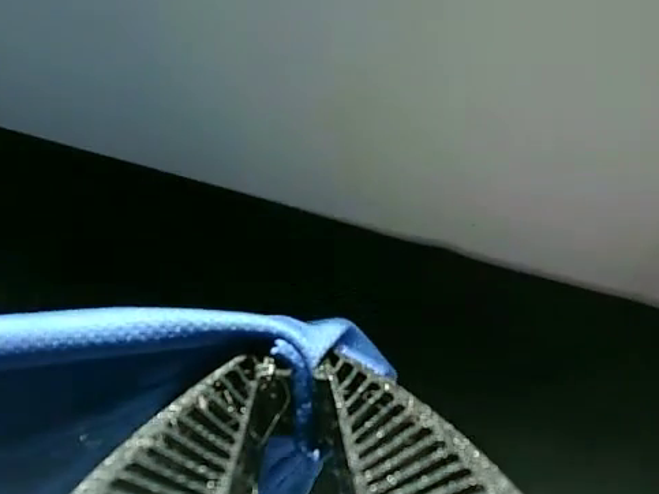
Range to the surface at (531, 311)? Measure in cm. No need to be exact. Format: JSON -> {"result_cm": 39}
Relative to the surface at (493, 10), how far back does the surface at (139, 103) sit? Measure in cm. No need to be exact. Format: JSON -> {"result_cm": 7}
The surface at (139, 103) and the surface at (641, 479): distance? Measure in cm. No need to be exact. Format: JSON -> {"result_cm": 35}
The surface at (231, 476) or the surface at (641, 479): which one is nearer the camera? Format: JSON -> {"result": "surface at (231, 476)"}
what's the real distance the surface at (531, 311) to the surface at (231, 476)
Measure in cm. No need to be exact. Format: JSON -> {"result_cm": 33}
